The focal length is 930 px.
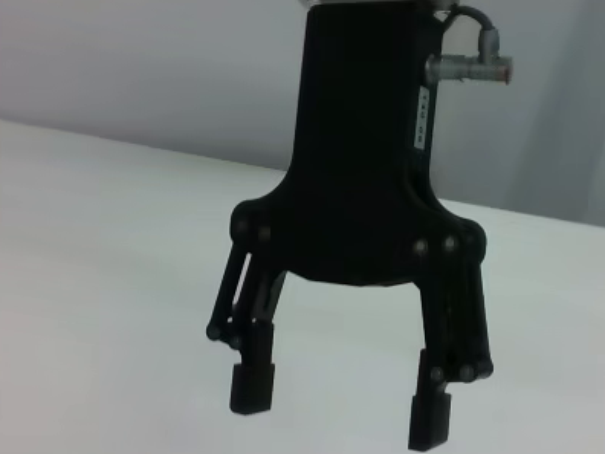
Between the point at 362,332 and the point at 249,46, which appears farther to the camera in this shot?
the point at 249,46

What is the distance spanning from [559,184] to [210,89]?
367 mm

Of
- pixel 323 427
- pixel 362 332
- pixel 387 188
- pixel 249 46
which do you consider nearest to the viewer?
pixel 387 188

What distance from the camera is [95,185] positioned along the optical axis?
2.261 ft

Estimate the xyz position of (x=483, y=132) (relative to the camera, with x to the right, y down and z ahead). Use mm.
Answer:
(160, -84, 829)

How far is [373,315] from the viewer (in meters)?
0.554

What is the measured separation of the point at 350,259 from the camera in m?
0.271

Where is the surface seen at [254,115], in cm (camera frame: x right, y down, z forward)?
(-4.1, -9.5, 79.1)

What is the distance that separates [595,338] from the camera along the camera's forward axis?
56.3 cm

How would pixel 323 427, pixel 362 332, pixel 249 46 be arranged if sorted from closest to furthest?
1. pixel 323 427
2. pixel 362 332
3. pixel 249 46

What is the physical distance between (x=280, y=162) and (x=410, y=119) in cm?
54.3

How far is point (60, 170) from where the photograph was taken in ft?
2.318

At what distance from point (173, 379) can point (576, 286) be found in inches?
11.91

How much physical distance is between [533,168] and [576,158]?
62 millimetres

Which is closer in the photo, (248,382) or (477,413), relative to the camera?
(248,382)

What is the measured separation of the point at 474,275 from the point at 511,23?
57.6cm

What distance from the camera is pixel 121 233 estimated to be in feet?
2.022

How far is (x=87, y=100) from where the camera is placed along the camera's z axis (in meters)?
0.799

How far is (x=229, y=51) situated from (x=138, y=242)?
23.5 centimetres

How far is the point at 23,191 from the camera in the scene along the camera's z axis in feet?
2.161

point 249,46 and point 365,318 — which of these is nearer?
point 365,318

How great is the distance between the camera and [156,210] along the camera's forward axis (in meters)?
0.661

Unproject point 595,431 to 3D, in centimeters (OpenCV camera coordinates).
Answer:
(14.6, 10.2, 47.0)
